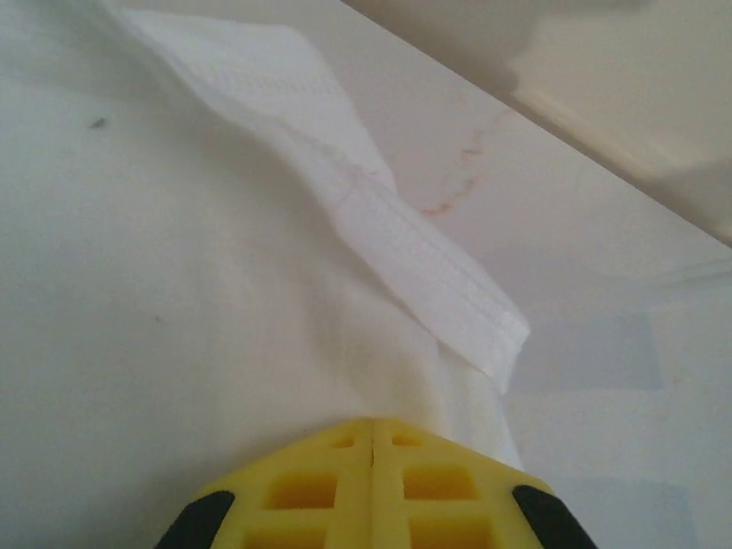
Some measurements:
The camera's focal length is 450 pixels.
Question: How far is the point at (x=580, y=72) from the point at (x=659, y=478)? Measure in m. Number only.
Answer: 0.181

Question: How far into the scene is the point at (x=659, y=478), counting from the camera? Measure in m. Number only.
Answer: 0.202

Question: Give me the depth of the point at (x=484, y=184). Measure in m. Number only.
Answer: 0.163

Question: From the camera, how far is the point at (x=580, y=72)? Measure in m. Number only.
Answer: 0.175

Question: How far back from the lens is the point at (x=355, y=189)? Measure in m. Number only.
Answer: 0.114

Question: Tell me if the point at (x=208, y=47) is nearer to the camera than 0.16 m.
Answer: yes

